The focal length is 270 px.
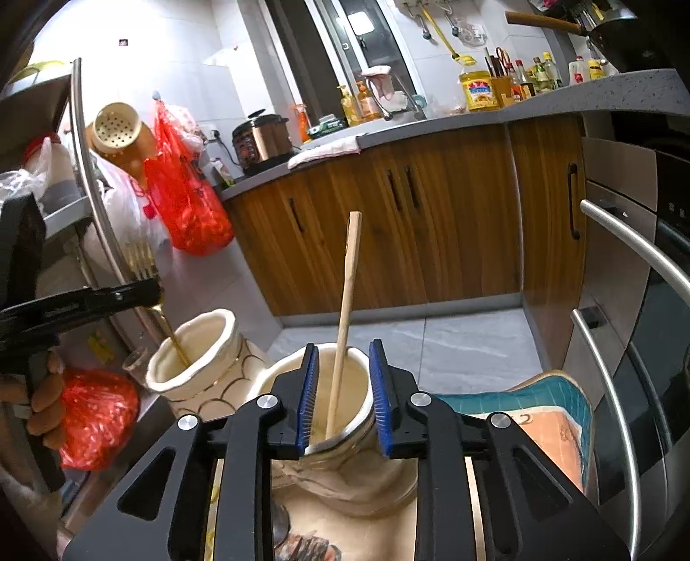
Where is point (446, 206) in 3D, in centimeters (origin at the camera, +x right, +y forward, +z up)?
(35.0, 84.5, 27.3)

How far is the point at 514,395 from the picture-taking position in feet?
0.664

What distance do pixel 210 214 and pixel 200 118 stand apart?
23.37 inches

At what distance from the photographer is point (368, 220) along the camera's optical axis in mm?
959

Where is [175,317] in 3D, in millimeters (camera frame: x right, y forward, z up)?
(-624, 827, -117)

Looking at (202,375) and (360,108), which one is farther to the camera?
(360,108)

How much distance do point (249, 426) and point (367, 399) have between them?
0.070 m

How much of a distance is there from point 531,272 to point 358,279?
685 millimetres

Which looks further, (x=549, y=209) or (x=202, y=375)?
(x=549, y=209)

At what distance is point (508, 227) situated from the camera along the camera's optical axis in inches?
31.71

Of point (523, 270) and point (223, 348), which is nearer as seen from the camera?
point (223, 348)

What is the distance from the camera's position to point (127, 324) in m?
0.632

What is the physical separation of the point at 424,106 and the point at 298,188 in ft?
2.492

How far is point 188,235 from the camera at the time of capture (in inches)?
32.51

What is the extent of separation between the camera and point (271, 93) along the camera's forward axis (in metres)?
1.187

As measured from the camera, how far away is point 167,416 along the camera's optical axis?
439mm

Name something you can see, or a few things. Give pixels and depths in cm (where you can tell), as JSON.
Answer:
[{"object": "wooden chopstick", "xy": [347, 294], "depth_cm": 15.4}, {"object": "teal-edged mat", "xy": [552, 401], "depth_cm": 17.3}, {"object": "fork", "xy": [141, 258]}]

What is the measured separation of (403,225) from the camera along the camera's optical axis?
92.7 centimetres
